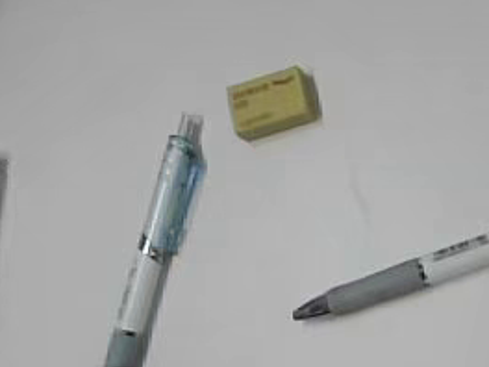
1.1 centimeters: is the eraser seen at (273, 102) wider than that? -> Yes
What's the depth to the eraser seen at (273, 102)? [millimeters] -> 361 millimeters
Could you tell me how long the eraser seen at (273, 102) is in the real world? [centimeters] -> 3.5 centimeters
